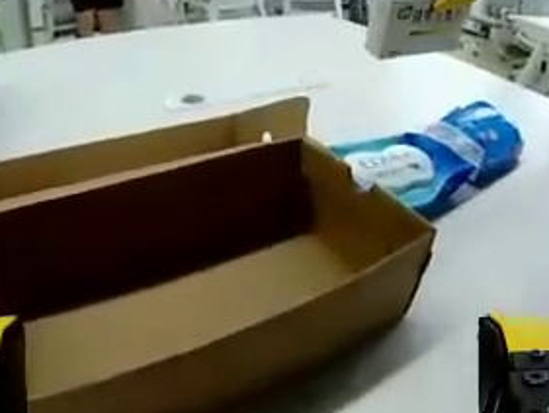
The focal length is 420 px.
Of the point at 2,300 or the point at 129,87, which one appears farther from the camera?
the point at 129,87

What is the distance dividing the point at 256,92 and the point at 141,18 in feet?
7.71

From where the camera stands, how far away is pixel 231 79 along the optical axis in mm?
731

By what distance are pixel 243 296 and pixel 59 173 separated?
9.41 inches

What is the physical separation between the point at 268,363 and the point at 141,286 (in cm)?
14.2

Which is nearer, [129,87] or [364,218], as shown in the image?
[364,218]

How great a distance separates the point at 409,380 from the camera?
0.860ft

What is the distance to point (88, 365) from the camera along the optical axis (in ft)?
0.84

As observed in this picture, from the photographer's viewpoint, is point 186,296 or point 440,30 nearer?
point 186,296

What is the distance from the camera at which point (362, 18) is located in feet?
11.81

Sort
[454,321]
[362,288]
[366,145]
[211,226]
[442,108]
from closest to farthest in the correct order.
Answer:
[362,288]
[454,321]
[211,226]
[366,145]
[442,108]

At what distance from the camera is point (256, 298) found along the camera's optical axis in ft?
1.05

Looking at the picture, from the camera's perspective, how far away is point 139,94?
0.65 metres

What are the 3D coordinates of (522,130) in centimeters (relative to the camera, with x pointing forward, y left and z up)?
(60.1, -42.2, 11.3)

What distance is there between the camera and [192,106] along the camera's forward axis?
0.62 meters

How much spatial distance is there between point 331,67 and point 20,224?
0.70 meters

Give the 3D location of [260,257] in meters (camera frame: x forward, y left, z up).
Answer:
(0.357, 0.012, -0.044)

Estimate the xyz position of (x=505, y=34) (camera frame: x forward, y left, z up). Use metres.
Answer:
(3.760, -2.587, 1.785)

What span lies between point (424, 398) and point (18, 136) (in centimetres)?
59.9

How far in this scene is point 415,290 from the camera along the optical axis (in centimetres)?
29.0

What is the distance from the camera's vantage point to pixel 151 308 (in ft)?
1.00

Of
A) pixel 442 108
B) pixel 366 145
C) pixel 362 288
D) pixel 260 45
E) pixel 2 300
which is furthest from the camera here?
pixel 260 45

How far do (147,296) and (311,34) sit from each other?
0.94 meters
